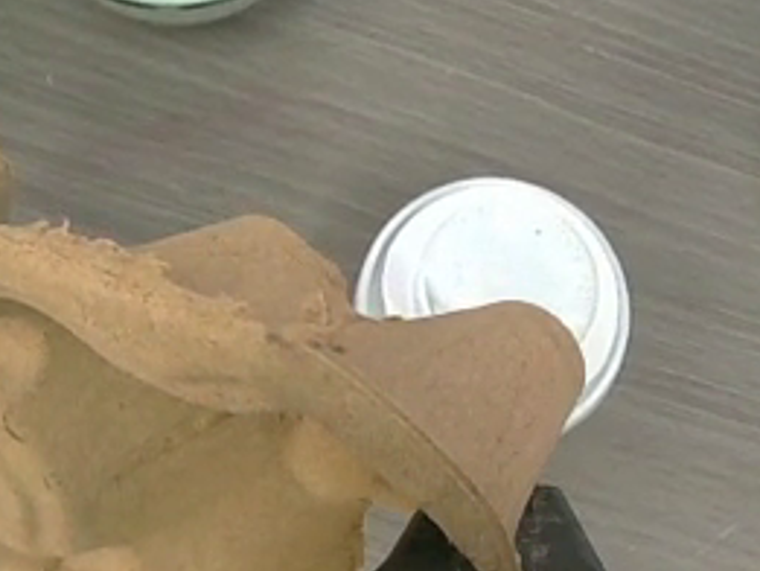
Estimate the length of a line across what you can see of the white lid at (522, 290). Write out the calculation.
Real span ≈ 8.5 cm
Opposite edges: (394, 216), (624, 349)
Span in pixels = √((624 - 394)² + (349 - 216)²) = 266 px
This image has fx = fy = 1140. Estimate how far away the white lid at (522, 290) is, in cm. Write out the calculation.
Distance = focal length · real span / span in pixels = 1140 · 8.5 / 266 = 36.4 cm
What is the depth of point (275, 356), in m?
0.11
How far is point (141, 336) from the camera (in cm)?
11.3
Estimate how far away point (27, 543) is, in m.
0.17
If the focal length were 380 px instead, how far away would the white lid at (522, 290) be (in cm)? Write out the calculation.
Distance = focal length · real span / span in pixels = 380 · 8.5 / 266 = 12.1 cm
